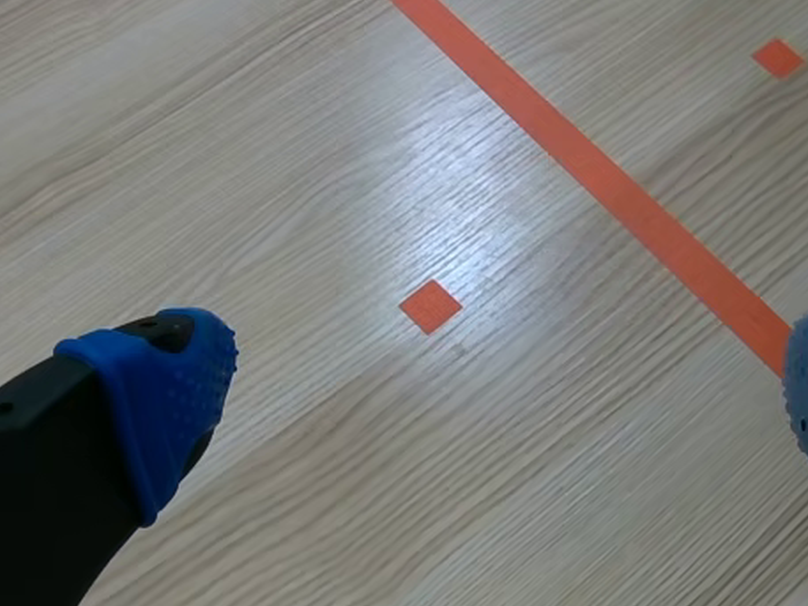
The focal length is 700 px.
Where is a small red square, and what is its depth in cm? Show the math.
Location: (432, 304)
Edge pixels: (414, 322), (444, 292)
Size in the image = sqrt((444 - 414)^2 + (322 - 292)^2) = 42 px
Real size: about 1.9 cm
Distance from the camera = focal length * real size / size in the image = 700 * 1.9 / 42 = 31.7 cm
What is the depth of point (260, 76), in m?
0.365
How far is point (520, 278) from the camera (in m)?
0.308
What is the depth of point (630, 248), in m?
0.310
